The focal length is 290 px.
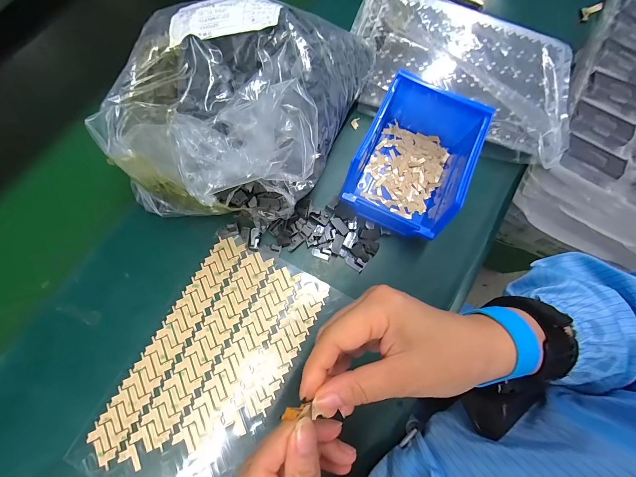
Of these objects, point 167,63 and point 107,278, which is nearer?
point 167,63

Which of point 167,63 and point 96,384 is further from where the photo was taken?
point 96,384

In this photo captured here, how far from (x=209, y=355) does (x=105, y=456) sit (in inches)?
4.66

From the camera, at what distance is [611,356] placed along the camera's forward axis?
0.200 meters

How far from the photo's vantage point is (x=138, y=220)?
312 mm

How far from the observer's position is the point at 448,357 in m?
0.160

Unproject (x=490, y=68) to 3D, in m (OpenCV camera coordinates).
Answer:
(0.221, -0.217, 0.373)

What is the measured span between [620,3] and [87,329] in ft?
2.656

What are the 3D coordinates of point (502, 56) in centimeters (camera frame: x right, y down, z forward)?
(23.8, -23.5, 37.7)

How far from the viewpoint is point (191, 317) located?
29.5 cm

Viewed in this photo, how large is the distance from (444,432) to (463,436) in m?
0.014

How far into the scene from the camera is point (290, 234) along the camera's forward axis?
0.313 m

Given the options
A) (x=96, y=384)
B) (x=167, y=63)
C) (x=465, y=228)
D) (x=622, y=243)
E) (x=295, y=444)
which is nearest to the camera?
(x=295, y=444)

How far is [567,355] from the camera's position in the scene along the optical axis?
0.194m

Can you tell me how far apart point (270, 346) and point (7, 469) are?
0.249 m

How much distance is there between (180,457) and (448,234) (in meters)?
0.356

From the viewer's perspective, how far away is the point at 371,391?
16.2cm

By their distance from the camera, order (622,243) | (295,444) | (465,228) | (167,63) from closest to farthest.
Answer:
(295,444) → (167,63) → (465,228) → (622,243)

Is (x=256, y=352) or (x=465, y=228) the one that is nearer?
(x=256, y=352)

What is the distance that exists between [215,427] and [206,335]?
83 mm

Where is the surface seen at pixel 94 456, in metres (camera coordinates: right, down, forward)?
(-0.200, 0.196, 0.262)

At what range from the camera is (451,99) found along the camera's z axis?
29.4 cm

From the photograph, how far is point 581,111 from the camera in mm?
372
